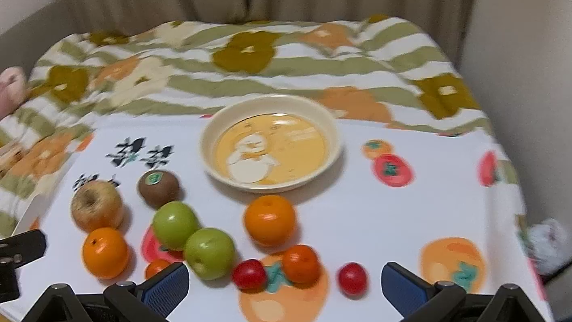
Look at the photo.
1. How far away from the viewer does the flowered quilt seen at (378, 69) sit?
The scene depth at the flowered quilt is 84.9 cm.
2. 9 cm of clearance, enough for the red apple seen at (249, 276)?
Yes.
3. Guess how far the red apple seen at (249, 276) is from the lens.
In camera coordinates, the red apple seen at (249, 276) has a depth of 29.6 cm.
